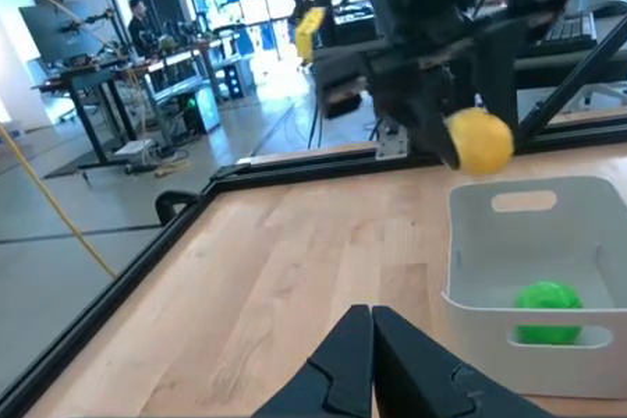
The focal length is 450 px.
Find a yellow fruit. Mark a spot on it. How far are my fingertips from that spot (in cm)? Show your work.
Where the fingertips would meet: at (374, 329), depth ≈ 11.0 cm
Yellow fruit: at (478, 130), depth ≈ 29.1 cm
Forward = object depth − fingertip depth = 29.1 − 11.0 = 18.1 cm
Right of the fingertips ≈ 8.4 cm
Down from the fingertips ≈ -9.7 cm
Distance = √(forward² + right² + down²) = √(18.1² + 8.4² + (-9.7)²) = 22.2 cm
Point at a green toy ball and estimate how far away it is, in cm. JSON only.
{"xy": [546, 294], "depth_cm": 32.1}
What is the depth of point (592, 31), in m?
0.947
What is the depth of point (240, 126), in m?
4.813
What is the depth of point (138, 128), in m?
4.508
